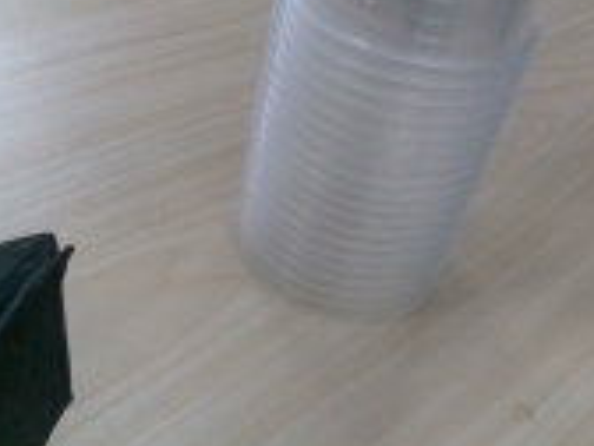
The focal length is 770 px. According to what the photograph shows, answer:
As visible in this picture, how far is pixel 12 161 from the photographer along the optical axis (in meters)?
0.27

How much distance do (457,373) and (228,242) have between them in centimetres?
8.5

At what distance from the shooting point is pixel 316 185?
213 millimetres

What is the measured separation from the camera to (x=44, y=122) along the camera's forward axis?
285mm

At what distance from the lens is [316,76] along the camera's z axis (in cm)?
19.3

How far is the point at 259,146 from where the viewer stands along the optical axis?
22.6 centimetres

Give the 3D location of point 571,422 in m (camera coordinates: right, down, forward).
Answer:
(0.081, 0.059, 0.228)

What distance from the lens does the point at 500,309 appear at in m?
0.26

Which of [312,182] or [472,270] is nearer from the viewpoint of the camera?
[312,182]

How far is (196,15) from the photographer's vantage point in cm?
36.2

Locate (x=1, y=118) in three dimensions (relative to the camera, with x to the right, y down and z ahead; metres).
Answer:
(-0.109, -0.039, 0.282)

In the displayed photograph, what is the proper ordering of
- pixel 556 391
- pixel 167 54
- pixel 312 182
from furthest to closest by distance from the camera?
1. pixel 167 54
2. pixel 556 391
3. pixel 312 182

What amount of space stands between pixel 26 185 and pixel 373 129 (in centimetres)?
12.8

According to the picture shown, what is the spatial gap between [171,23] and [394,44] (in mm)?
197

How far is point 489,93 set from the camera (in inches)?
7.67

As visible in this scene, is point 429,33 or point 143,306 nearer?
point 429,33

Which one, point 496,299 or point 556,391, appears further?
point 496,299

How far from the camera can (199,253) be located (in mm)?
250

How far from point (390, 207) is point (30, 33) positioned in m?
0.20

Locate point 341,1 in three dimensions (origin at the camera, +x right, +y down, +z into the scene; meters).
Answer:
(0.010, -0.052, 0.180)

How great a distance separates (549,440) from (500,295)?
55mm

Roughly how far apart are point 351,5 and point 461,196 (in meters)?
0.07

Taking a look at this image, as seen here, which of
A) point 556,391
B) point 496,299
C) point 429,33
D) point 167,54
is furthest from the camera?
point 167,54
